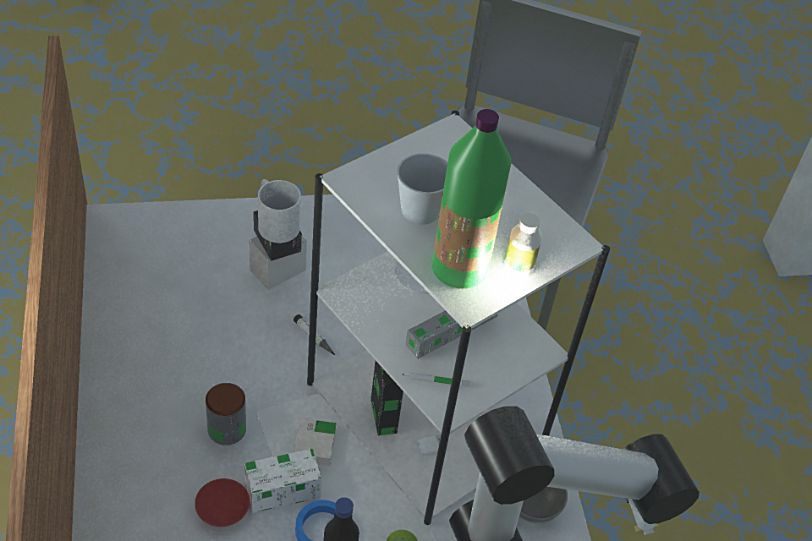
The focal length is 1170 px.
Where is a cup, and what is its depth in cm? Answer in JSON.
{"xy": [422, 179], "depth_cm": 188.4}
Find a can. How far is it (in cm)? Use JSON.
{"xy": [226, 413], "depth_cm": 217.0}
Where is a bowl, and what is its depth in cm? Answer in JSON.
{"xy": [222, 502], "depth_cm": 216.6}
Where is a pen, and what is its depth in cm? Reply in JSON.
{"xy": [434, 379], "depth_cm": 201.8}
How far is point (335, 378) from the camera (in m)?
2.365
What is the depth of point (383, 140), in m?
3.845
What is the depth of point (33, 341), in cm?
180.7
